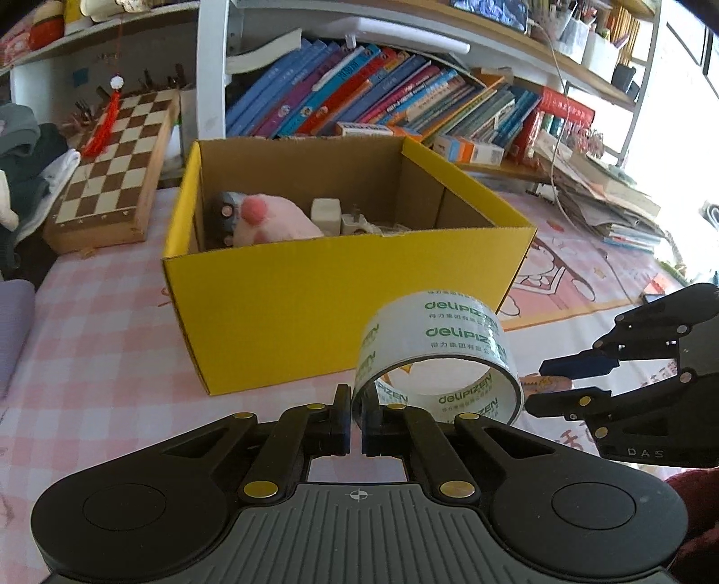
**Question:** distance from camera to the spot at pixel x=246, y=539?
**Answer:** approximately 4.5 cm

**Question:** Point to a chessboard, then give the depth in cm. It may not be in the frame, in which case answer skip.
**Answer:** x=117, y=165, 31.6 cm

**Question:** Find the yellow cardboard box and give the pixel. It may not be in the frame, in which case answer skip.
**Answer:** x=341, y=287

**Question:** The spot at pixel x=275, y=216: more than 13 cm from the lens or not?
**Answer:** yes

